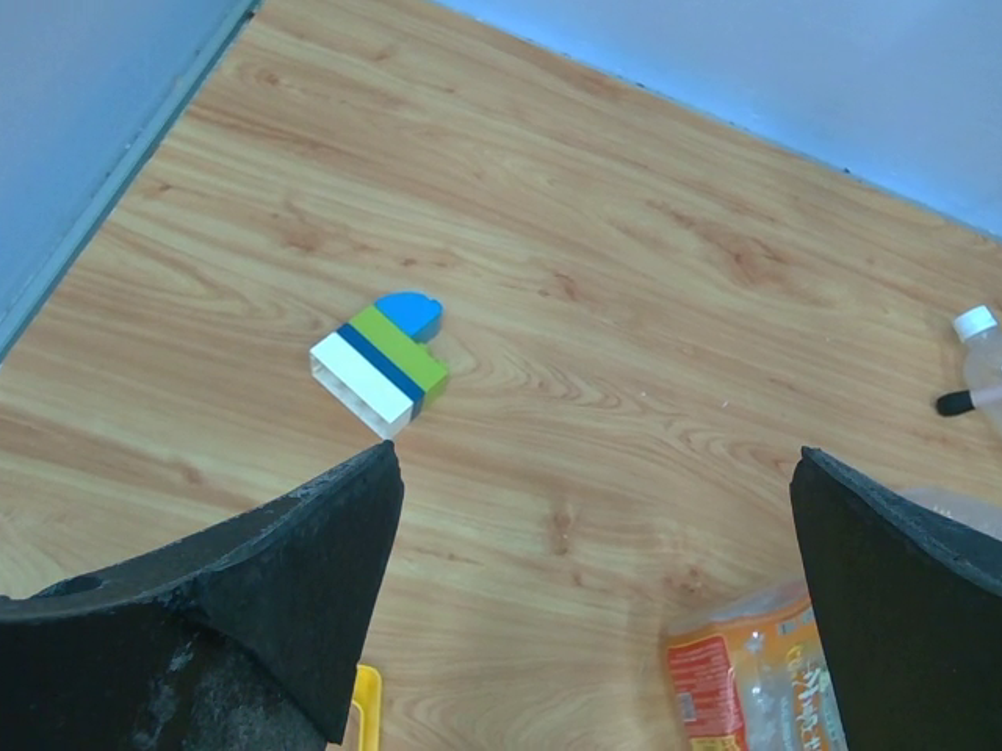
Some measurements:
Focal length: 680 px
From the camera's angle, does the white cap at (974, 321) head right if it's pushed at the striped toy block at (376, 366)?
(a) yes
(b) no
b

Should someone behind the camera, looking the same way, grab the white cap at (974, 321) with their left or right hand if they want to reach across their body?
(a) right
(b) left
b

